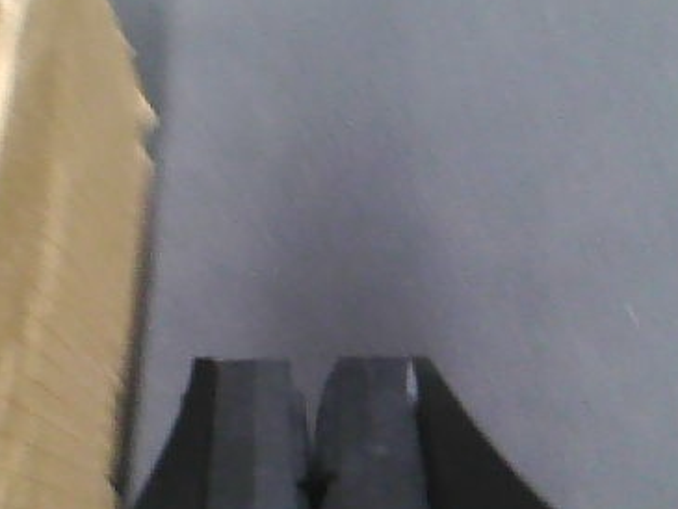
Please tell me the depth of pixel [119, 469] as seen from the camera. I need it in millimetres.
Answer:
Estimated at 384 mm.
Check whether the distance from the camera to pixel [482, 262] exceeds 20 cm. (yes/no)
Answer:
Yes
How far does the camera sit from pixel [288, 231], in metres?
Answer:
Close to 0.423 m.
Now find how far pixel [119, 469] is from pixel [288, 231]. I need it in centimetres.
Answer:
I'd say 12.5 cm.
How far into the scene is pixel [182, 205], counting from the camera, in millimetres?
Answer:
Close to 427 mm.
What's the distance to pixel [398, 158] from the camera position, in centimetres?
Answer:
Close to 43.6 cm.
